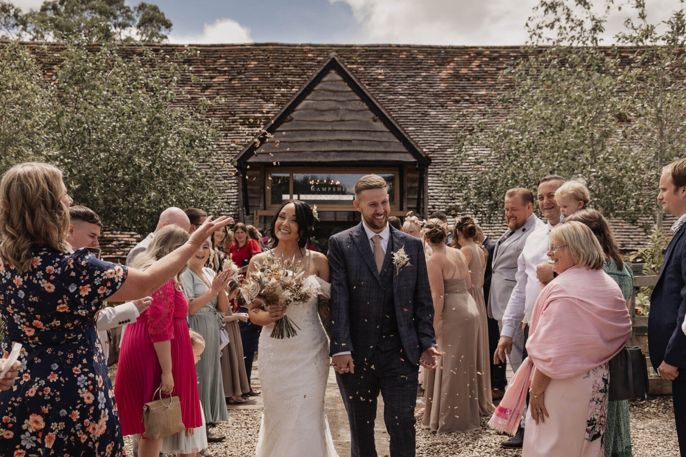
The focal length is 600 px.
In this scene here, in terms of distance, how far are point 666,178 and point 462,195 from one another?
12.5m

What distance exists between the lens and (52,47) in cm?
2267

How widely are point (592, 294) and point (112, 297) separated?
112 inches

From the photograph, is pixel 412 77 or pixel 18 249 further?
pixel 412 77

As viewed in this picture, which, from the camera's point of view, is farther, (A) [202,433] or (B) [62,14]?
(B) [62,14]

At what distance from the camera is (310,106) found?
16630 mm

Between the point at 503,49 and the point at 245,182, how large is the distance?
41.3ft

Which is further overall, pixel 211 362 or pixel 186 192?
pixel 186 192

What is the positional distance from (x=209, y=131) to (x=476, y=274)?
828 centimetres

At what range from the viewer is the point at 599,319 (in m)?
3.82

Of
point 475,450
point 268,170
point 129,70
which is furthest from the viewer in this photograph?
point 268,170

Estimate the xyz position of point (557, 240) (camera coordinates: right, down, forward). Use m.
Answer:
(1.41, 0.08, 3.95)

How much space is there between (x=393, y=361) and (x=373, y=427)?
55 cm

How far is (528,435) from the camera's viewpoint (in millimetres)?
4062

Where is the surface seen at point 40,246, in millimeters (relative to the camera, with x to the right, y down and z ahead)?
(-1324, 79, 2617)

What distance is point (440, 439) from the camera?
21.2ft

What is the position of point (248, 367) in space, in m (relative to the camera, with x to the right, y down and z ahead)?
(-1.40, 2.06, 8.86)

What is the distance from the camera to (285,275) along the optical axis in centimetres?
430

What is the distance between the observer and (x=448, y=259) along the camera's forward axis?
670 centimetres

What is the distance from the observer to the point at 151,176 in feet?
41.8

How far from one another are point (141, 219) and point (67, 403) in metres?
10.9

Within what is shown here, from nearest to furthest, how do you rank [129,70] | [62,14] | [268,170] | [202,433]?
[202,433], [129,70], [268,170], [62,14]

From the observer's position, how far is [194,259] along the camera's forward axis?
5294mm
